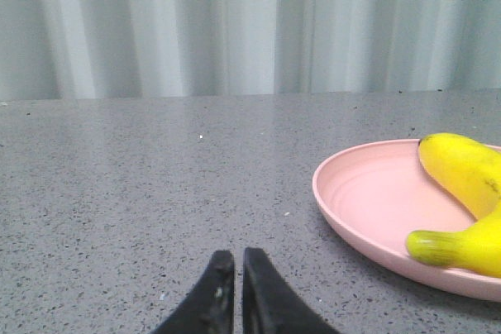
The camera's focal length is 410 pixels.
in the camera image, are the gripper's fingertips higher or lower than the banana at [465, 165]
The gripper's fingertips are lower in the camera image.

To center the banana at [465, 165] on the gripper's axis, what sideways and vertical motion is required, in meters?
The gripper should go 0.166 m to the right and 0.021 m down.

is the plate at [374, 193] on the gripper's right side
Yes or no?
Yes

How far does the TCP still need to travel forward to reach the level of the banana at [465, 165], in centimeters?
Estimated 18.1 cm.

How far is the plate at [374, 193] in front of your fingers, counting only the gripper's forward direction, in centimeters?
Roughly 20.8 cm ahead of the tips.

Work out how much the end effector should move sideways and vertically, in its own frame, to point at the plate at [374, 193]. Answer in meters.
The alignment correction needed for the plate at [374, 193] in the gripper's own frame is 0.115 m to the right and 0.053 m down.

